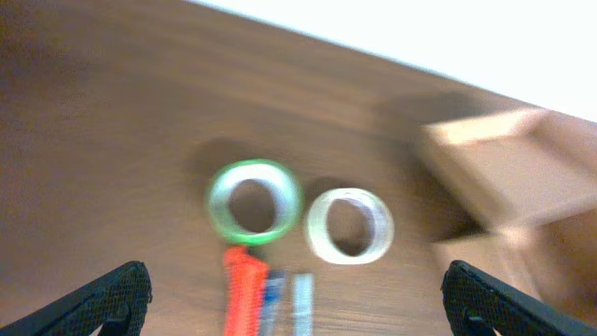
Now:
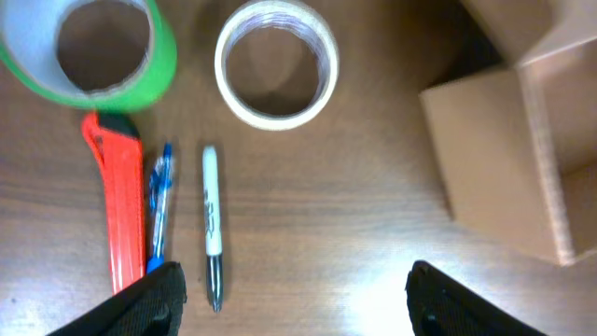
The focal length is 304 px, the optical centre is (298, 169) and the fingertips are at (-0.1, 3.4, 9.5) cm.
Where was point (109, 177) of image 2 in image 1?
[241, 289]
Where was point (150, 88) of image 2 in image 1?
[279, 232]
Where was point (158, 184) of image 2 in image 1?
[269, 297]
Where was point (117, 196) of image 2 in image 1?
[243, 303]
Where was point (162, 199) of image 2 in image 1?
[272, 308]
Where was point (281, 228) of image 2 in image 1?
out of view
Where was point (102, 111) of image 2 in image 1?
[247, 243]
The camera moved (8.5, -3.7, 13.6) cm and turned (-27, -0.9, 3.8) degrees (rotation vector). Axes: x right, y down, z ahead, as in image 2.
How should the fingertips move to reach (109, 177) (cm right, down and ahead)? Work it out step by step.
Match in image 1: (241, 289)
Lens distortion: small
With the camera's turn undone = (241, 289) rotated by (27, 0.9, -3.8) degrees = (253, 143)
Disparity in x = 253 - 109 = 144 px
Pixels from centre = 253 - 298 = -45 px
Depth = (focal length * move right - pixels from centre * move ahead) / disparity = (304 * 8.5 - (-45) * 13.6) / 144 = (2584 - (-612)) / 144 = 3196 / 144 = 22.2 cm
Right of the camera = (x - centre x) * depth / focal length = (109 - 298) * 22.2 / 304 = -13.8 cm
Down from the camera = (y - centre y) * depth / focal length = (177 - 169) * 22.2 / 304 = 0.6 cm
From the fingertips = (right, down, depth) - fingertips = (-13.8, 0.6, 22.2) - (-0.1, 3.4, 9.5) = (-13.7, -2.8, 12.7) cm
Between the fingers? no
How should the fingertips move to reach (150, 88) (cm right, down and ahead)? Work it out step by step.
Match in image 1: (279, 232)
Lens distortion: small
With the camera's turn undone = (279, 232) rotated by (27, 0.9, -3.8) degrees = (283, 87)
Disparity in x = 283 - 150 = 133 px
Pixels from centre = 283 - 298 = -15 px
Depth = (focal length * move right - pixels from centre * move ahead) / disparity = (304 * 8.5 - (-15) * 13.6) / 133 = (2584 - (-204)) / 133 = 2788 / 133 = 21.0 cm
Right of the camera = (x - centre x) * depth / focal length = (150 - 298) * 21.0 / 304 = -10.2 cm
Down from the camera = (y - centre y) * depth / focal length = (88 - 169) * 21.0 / 304 = -5.6 cm
From the fingertips = (right, down, depth) - fingertips = (-10.2, -5.6, 21.0) - (-0.1, 3.4, 9.5) = (-10.1, -9.0, 11.5) cm
Between the fingers? no
